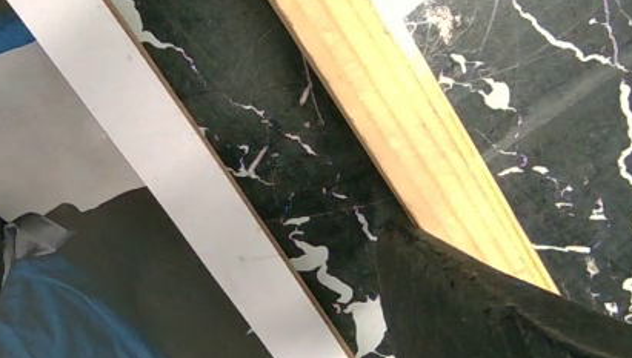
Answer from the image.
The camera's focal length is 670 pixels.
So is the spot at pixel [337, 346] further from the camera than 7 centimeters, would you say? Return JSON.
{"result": true}
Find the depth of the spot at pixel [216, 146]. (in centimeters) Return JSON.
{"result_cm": 14.6}
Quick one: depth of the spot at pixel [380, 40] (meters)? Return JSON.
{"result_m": 0.138}
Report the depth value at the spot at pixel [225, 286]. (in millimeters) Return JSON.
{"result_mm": 157}
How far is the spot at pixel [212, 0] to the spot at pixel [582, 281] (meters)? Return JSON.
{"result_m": 0.116}
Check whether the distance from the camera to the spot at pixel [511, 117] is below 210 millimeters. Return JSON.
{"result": true}
